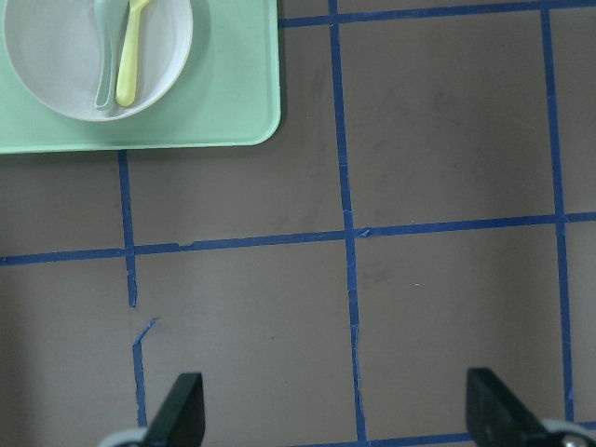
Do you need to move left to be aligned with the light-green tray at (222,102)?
yes
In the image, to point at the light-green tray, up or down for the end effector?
up
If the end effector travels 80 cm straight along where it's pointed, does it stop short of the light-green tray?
no
